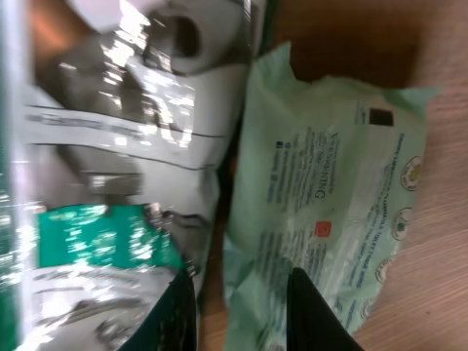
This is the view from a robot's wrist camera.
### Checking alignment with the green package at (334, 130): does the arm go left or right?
right

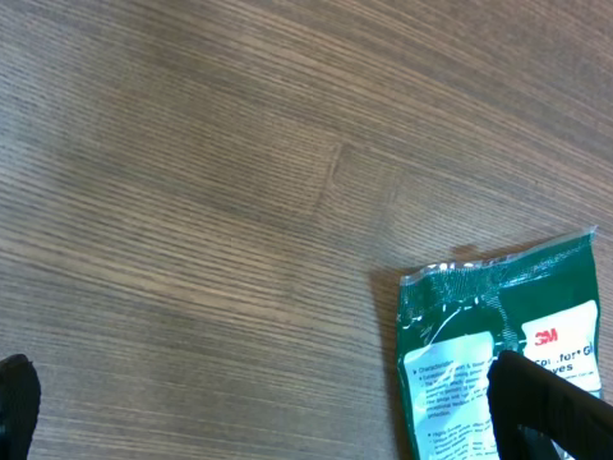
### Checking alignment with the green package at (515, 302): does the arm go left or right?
right

